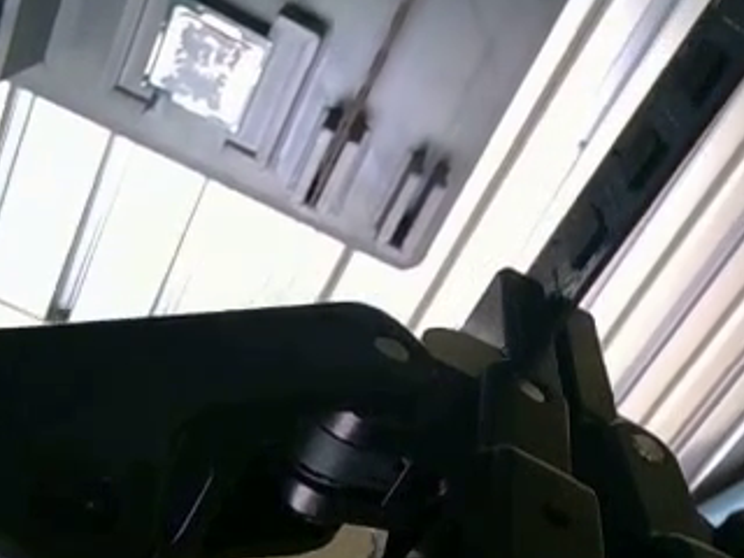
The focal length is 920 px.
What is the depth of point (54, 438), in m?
0.075
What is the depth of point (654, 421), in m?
0.430
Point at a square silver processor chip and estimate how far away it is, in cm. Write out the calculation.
Location: (205, 63)
Opposite edges: (158, 41), (255, 85)
Size in pixels = √((255 - 158)² + (85 - 41)²) = 107 px
Actual size ≈ 3.7 cm
Distance from the camera = focal length × actual size / size in pixels = 920 × 3.7 / 107 = 31.8 cm
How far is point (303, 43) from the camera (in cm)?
32.8
